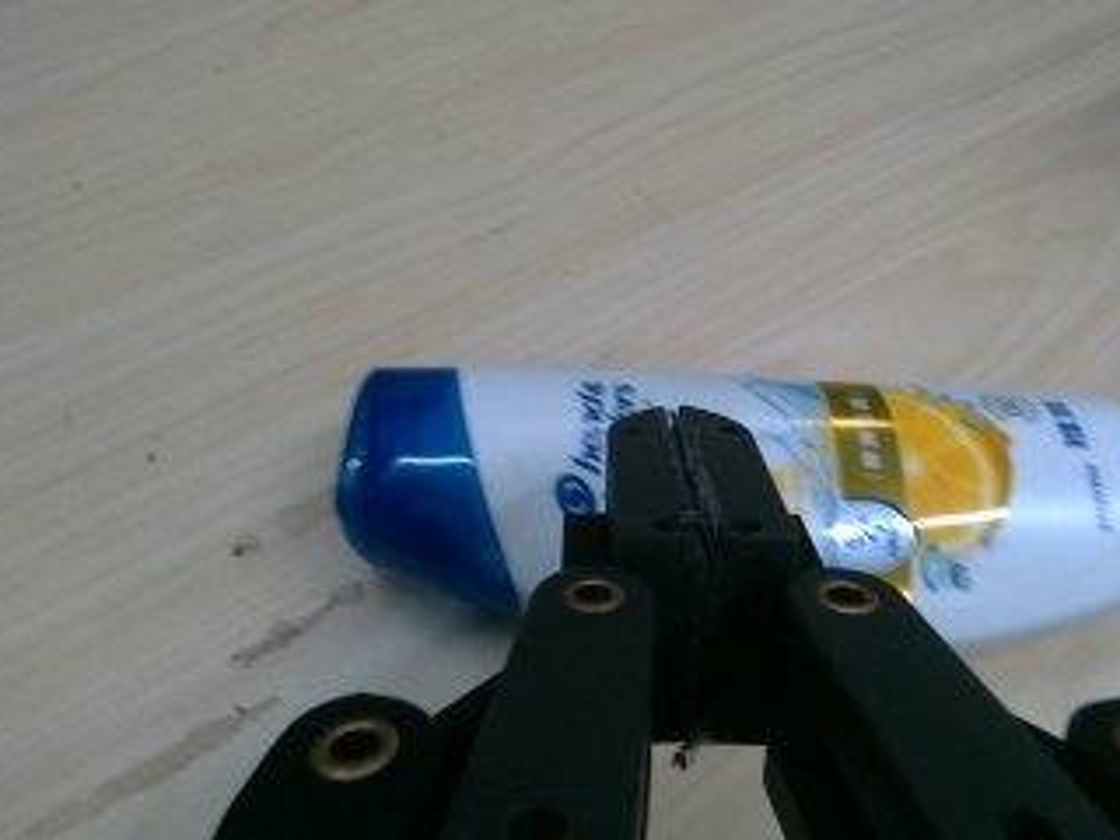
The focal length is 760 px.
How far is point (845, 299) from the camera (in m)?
0.23
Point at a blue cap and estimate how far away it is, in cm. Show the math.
Position in the image: (411, 498)
Endpoints: (378, 369), (436, 585)
Size in pixels = √((436 - 378)² + (585 - 369)²) = 224 px
Physical size ≈ 4.7 cm
Depth = focal length × physical size / size in pixels = 760 × 4.7 / 224 = 15.9 cm
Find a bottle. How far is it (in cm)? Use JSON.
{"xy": [978, 495], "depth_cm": 15.0}
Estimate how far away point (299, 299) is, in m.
0.22
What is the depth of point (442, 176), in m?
0.25
